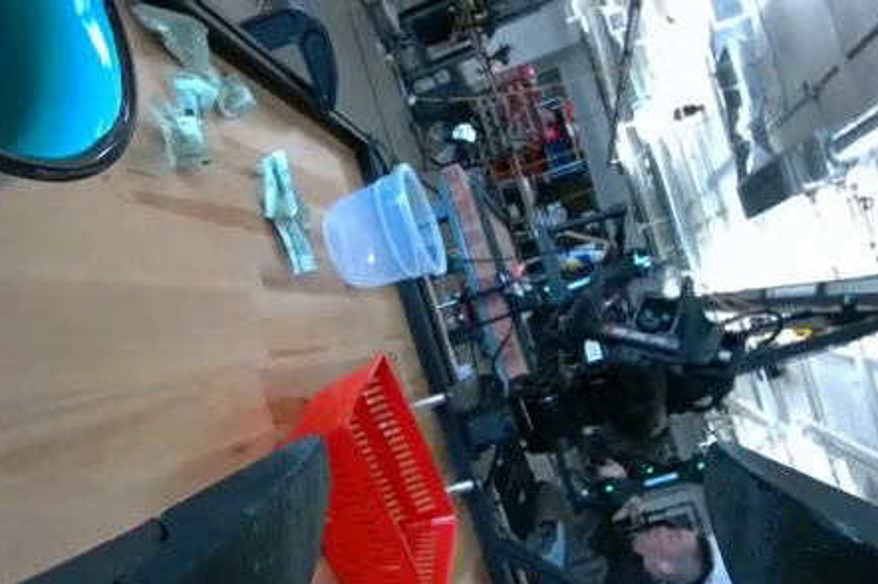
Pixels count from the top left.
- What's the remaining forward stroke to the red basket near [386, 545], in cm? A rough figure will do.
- 23 cm.
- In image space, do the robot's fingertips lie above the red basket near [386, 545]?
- Yes.
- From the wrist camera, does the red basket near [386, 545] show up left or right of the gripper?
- Left.
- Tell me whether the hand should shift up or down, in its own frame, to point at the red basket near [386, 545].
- Down.
